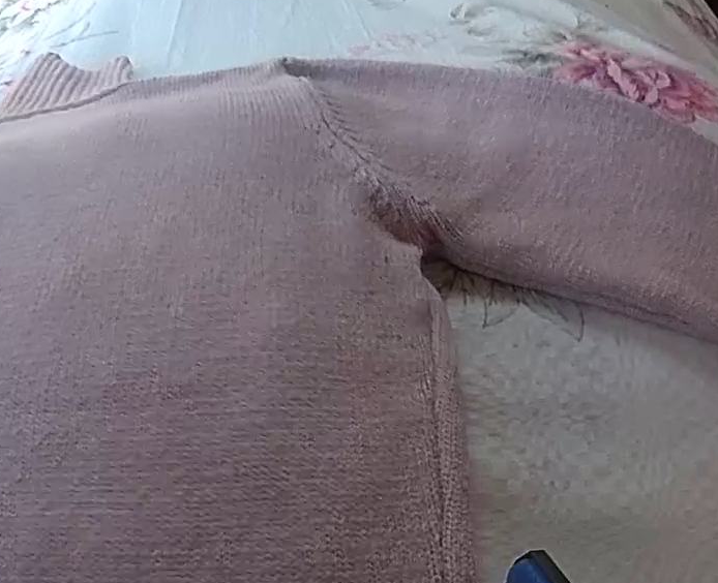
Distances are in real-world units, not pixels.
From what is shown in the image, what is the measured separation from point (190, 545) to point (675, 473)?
0.628ft

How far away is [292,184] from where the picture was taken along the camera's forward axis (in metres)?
0.274

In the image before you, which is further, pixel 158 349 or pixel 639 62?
pixel 639 62

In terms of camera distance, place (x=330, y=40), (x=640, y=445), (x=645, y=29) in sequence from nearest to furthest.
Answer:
1. (x=640, y=445)
2. (x=330, y=40)
3. (x=645, y=29)

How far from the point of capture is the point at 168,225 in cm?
24.7

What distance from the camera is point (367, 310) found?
0.237m

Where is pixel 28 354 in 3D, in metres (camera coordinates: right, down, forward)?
(-0.117, 0.020, 0.203)

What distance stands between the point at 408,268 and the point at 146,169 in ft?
0.410

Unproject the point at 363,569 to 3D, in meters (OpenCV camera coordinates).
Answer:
(0.003, 0.081, 0.175)

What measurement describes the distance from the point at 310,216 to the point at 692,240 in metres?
0.190

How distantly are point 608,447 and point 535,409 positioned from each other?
35 mm

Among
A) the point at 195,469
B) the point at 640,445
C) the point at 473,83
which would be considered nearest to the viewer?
the point at 195,469

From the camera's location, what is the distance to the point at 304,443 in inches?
7.67

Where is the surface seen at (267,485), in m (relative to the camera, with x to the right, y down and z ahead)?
(-0.027, 0.059, 0.184)

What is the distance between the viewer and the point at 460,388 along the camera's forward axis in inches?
8.92

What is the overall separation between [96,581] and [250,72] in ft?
1.042

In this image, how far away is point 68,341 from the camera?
207 millimetres

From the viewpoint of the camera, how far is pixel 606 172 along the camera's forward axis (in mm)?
318

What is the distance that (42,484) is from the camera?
0.569 ft

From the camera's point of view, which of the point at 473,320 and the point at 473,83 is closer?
the point at 473,320

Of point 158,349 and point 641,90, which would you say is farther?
point 641,90

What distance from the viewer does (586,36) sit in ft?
1.410

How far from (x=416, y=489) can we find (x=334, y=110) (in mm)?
206
